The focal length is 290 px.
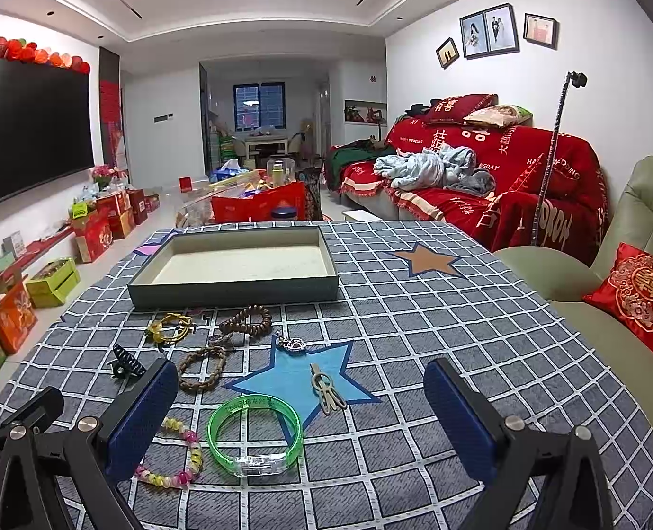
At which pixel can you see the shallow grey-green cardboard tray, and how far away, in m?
[231,289], 0.350 m

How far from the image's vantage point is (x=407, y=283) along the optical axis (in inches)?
16.78

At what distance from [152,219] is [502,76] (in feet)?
11.752

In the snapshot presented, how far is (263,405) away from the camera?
0.221 metres

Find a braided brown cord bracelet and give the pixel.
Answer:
(202, 366)

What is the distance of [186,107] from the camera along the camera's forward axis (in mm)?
3924

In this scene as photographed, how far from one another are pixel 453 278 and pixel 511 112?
1.773m

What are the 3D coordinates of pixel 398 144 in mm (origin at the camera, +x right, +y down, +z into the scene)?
(791, -1289, 2866)

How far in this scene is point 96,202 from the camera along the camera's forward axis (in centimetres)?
201.2

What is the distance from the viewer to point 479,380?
24.7cm

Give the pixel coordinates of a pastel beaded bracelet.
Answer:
[179,457]

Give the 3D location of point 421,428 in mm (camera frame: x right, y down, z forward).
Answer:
(81, 132, 203)

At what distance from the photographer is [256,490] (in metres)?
0.152

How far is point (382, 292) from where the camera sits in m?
0.402

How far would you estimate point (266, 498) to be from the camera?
0.478 feet

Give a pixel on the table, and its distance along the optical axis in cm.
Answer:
[473, 334], 31.5 cm

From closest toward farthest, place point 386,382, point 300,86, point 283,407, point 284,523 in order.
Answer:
1. point 284,523
2. point 283,407
3. point 386,382
4. point 300,86

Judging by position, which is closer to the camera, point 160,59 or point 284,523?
point 284,523

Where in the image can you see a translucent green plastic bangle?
[255, 428]

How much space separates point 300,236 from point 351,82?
188.90 inches

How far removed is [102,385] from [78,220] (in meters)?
2.413

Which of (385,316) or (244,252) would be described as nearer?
(385,316)
